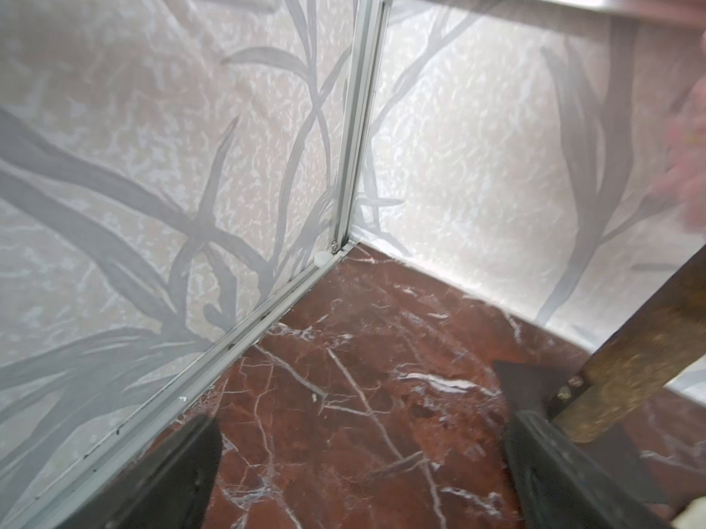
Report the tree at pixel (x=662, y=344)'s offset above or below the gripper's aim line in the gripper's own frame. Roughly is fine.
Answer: Down: 9 centimeters
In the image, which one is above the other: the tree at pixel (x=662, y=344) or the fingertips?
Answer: The tree at pixel (x=662, y=344)
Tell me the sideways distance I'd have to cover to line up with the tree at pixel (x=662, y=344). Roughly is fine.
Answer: Right: 25 centimeters
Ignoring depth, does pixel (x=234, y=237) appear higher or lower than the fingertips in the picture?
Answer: Higher
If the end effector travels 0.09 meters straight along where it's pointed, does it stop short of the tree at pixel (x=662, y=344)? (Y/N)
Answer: Y
